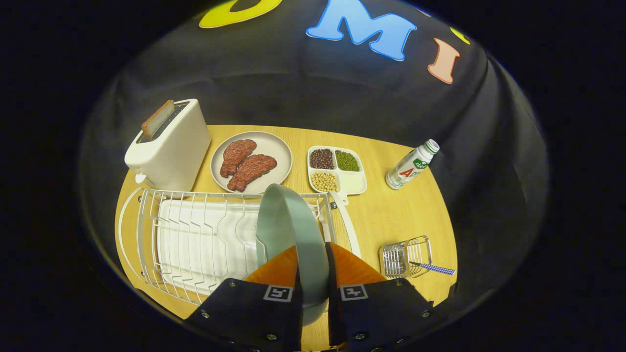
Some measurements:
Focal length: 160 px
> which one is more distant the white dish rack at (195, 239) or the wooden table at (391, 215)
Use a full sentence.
As for the white dish rack at (195, 239) and the wooden table at (391, 215), the farther away is the wooden table.
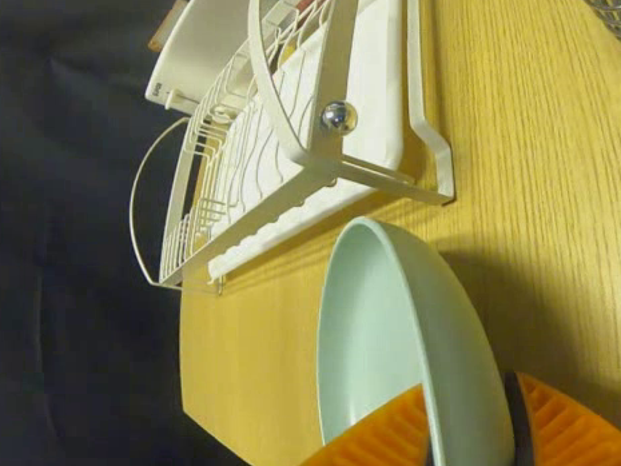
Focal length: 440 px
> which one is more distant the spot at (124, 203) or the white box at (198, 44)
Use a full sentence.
As for the spot at (124, 203) and the white box at (198, 44), the farther away is the spot at (124, 203).
